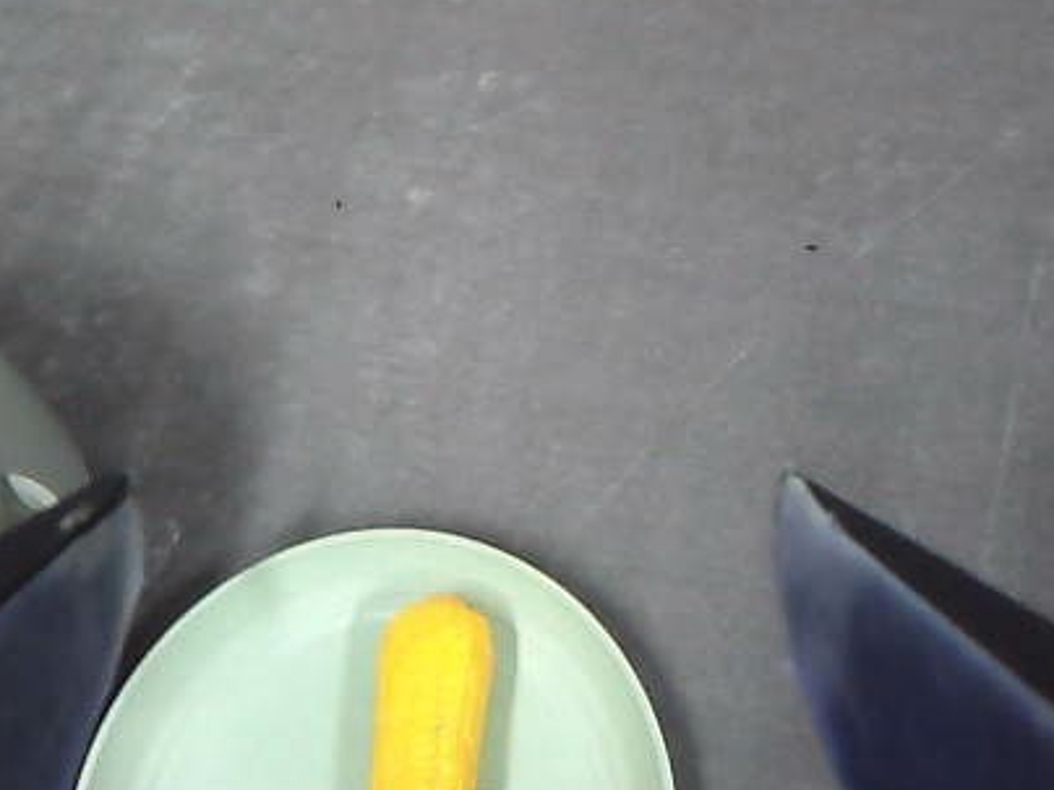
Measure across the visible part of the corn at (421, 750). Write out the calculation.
Actual span ~ 3.4 cm
Edges: (375, 747), (479, 754)
Span in the image = sqrt((479 - 375)**2 + (754 - 747)**2) = 104 px
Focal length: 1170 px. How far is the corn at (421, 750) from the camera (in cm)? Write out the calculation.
Depth = focal length * actual span / span in the image = 1170 * 3.4 / 104 = 38.2 cm
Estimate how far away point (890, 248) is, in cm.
51.8
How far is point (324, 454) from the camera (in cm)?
48.8
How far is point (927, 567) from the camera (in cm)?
10.6
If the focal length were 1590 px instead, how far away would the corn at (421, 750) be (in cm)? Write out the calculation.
Depth = focal length * actual span / span in the image = 1590 * 3.4 / 104 = 52.0 cm
